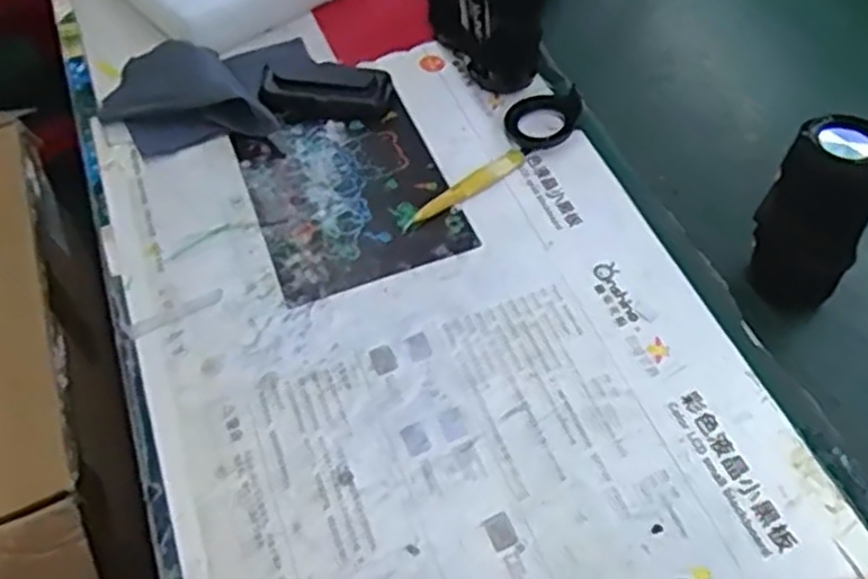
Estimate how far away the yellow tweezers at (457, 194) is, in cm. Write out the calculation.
Edge pixels: (405, 225), (525, 156)
True size across the line of sight ≈ 11.0 cm
Apparent size = √((525 - 405)² + (225 - 156)²) = 138 px
Focal length ≈ 790 px
Distance = focal length × true size / apparent size = 790 × 11.0 / 138 = 63.0 cm
